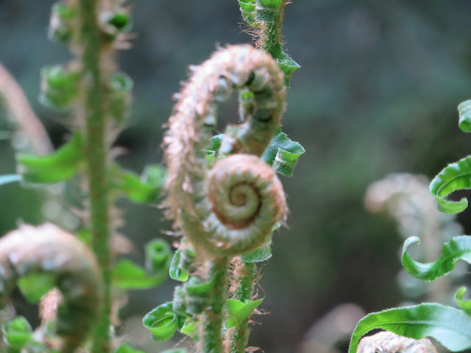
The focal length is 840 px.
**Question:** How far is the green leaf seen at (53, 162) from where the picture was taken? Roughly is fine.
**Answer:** Around 10 in.

